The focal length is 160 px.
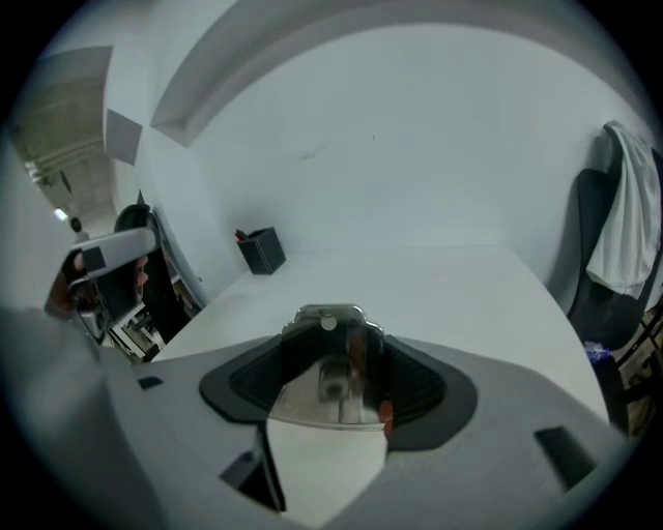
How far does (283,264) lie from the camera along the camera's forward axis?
498 mm

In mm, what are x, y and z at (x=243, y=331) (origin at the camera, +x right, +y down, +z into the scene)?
(-190, 150, 293)

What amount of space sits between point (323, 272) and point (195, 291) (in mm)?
817

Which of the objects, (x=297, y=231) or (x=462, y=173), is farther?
(x=297, y=231)

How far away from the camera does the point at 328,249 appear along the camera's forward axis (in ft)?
1.670

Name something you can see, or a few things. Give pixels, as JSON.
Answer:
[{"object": "white garment", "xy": [622, 227]}]

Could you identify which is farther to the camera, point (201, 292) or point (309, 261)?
point (201, 292)

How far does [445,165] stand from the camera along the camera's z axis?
27.9 cm

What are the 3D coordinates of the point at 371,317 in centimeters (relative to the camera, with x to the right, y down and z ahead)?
(6.8, 9.8, 26.1)

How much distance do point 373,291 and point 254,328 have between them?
26.2cm

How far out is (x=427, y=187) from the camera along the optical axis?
32.2 cm

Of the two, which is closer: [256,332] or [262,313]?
[256,332]

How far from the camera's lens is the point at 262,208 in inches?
20.11

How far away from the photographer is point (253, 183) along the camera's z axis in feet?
1.541

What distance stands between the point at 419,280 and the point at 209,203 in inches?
33.94

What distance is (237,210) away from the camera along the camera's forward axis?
556 mm

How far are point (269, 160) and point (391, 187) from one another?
0.362m

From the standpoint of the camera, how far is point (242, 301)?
0.381m
